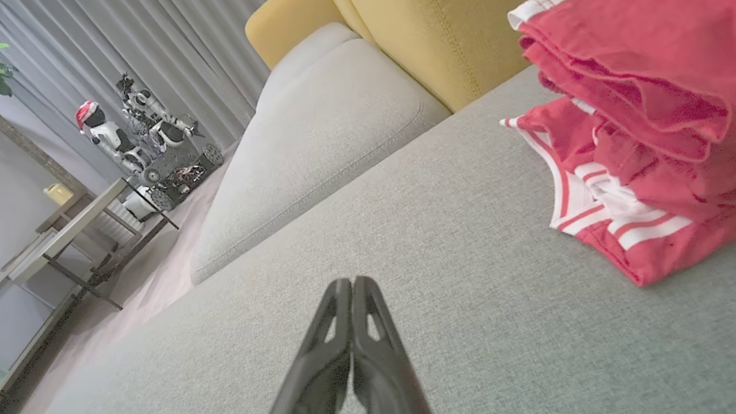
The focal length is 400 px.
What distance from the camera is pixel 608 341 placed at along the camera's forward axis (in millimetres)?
175

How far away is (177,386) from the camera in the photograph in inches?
13.19

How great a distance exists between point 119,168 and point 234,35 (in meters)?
1.636

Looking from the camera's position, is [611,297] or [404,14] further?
[404,14]

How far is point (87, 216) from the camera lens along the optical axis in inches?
80.96

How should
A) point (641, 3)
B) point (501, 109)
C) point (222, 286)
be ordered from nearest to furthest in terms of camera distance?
point (641, 3), point (501, 109), point (222, 286)

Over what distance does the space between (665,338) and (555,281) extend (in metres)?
0.055

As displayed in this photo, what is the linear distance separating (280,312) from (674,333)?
26.2 cm

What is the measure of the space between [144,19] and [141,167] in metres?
1.216

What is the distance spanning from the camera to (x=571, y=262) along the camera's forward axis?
0.699ft

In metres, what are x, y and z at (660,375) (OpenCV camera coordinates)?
(0.117, 0.067, 0.155)

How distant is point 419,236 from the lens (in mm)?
299

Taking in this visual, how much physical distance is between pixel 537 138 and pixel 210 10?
3.790 meters

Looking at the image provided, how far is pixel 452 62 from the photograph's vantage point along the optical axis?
1.892ft

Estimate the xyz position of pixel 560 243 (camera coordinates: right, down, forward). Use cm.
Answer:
(10.7, 2.1, 22.5)

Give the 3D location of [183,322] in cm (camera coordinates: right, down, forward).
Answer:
(-21.5, 13.4, 44.1)

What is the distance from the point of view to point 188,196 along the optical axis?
327.8 centimetres

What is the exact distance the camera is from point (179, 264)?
1.985 metres

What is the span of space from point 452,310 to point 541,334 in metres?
0.051

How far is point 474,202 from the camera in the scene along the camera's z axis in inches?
11.61

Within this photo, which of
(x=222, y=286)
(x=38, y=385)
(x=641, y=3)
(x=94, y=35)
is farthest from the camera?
(x=94, y=35)

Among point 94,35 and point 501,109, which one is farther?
point 94,35

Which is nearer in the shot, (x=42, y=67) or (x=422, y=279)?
(x=422, y=279)
